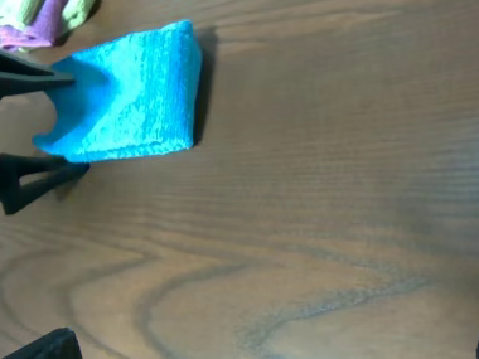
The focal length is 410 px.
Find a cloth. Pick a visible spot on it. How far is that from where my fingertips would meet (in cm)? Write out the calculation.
Where the fingertips would meet: at (268, 355), depth ≈ 9.5 cm
Cloth: at (126, 106), depth ≈ 33.0 cm
Forward = object depth - fingertip depth = 33.0 - 9.5 = 23.5 cm
Right of the fingertips ≈ -11.6 cm
Down from the fingertips ≈ -11.5 cm
Total distance = sqrt(forward^2 + right^2 + down^2) = sqrt(23.5^2 + (-11.6)^2 + (-11.5)^2) = 28.6 cm
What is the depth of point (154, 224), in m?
0.316
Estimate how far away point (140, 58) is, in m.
0.331
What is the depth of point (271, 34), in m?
0.329
